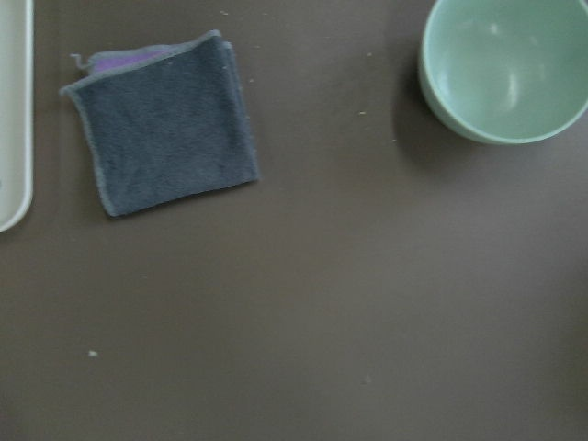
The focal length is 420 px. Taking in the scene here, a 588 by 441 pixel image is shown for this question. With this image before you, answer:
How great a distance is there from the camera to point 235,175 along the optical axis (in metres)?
0.338

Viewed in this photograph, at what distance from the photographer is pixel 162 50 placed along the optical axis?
0.344m

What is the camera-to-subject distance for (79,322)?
33.5 cm

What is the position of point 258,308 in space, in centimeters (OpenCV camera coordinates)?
(-2.9, 7.2, 34.2)

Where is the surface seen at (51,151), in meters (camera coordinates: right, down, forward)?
(-0.197, -0.055, 0.344)

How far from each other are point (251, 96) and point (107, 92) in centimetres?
11.5

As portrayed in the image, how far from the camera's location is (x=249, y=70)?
1.171ft

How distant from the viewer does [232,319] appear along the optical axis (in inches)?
13.39

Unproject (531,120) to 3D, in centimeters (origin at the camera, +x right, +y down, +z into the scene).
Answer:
(18.5, -7.7, 33.1)

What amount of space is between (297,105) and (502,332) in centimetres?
25.2

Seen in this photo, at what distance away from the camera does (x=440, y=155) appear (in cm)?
35.8

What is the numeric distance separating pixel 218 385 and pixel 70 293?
0.138 meters

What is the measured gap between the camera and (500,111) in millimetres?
353

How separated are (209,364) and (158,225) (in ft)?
0.387

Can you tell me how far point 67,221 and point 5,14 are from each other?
181mm

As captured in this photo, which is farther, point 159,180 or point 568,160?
point 568,160

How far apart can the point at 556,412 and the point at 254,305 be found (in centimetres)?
26.0

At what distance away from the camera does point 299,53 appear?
1.180 ft

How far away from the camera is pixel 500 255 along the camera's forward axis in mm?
353

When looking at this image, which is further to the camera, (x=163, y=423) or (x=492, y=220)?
(x=492, y=220)
